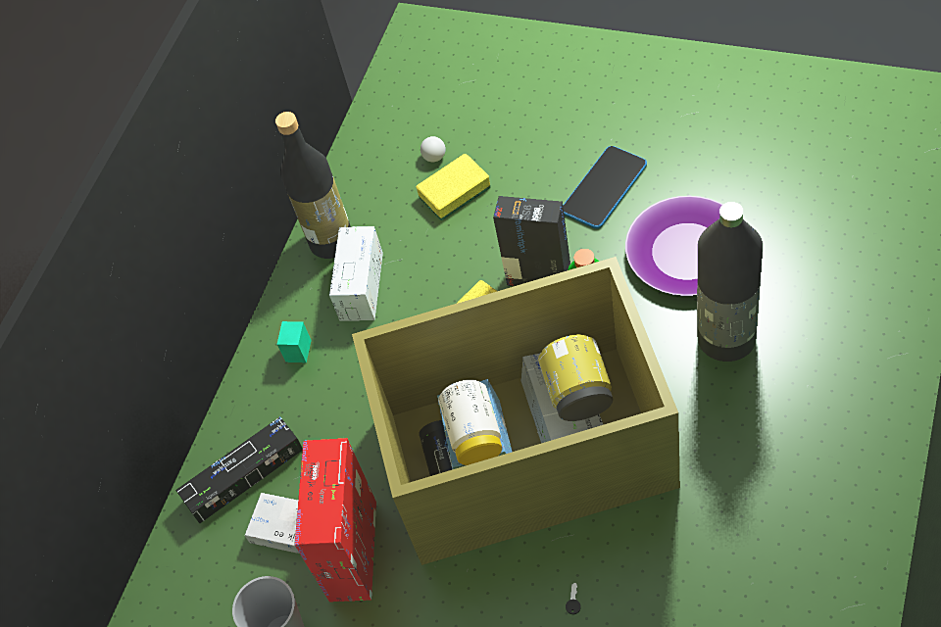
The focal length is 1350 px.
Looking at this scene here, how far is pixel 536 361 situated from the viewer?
195.7 centimetres

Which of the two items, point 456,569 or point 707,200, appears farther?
point 707,200

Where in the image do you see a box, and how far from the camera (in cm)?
(336,520), 172.6 cm

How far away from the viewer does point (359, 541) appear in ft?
5.970

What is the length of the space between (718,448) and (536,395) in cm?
27.0

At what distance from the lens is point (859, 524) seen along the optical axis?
1836 millimetres

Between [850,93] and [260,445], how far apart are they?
1.129 metres

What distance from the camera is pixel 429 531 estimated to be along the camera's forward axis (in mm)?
1813

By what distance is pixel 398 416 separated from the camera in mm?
2025

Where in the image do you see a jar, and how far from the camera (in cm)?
[470,421], 179.2 cm

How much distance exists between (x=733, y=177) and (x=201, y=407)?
1025mm

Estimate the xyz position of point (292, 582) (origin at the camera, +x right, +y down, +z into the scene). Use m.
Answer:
(-0.252, 0.380, 1.905)

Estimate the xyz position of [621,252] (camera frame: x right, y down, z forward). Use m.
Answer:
(0.240, -0.097, 2.137)

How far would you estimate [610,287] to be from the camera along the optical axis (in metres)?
1.898

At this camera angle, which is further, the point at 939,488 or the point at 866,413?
the point at 866,413

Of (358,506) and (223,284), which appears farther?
(223,284)

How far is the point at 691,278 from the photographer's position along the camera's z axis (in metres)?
2.086

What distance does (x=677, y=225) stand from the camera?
2145 mm

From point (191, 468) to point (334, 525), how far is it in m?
0.395
